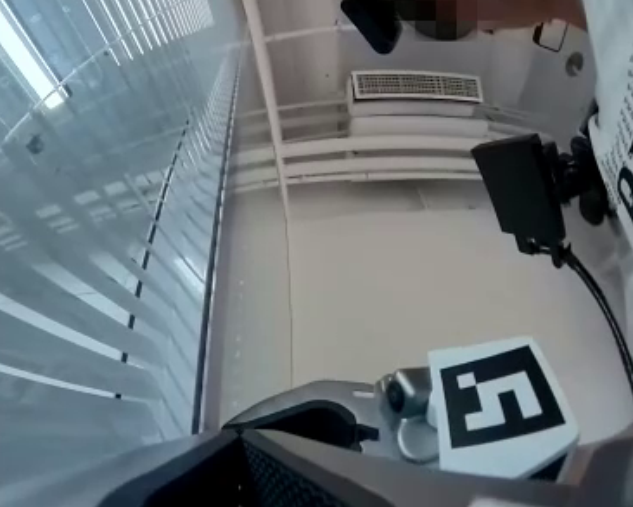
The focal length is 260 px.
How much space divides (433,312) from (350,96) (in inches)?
59.30

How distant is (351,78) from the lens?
162.1 cm

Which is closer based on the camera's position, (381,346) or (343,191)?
(381,346)

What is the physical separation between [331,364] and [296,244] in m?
0.879

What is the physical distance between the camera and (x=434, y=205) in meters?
2.270

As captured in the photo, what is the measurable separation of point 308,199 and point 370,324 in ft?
3.644

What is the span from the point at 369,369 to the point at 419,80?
1863mm

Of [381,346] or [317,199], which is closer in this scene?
[381,346]

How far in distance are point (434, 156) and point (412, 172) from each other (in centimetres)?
21.7

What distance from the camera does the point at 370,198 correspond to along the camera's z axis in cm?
225.5

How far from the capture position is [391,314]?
67.33 inches

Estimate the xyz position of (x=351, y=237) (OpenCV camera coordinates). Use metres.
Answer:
(0.263, -0.116, 2.017)

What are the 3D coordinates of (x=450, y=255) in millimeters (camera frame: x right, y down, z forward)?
(1006, -4, 2000)

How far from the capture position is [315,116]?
201.9cm

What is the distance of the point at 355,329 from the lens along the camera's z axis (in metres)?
1.633

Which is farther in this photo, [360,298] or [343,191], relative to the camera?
[343,191]

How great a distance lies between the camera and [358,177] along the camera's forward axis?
1950 millimetres

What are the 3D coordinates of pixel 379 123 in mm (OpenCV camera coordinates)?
(459, -878, 1801)

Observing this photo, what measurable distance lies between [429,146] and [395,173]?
31.0 cm

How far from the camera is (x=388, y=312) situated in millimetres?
1715

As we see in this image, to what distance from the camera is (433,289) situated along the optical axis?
6.012ft
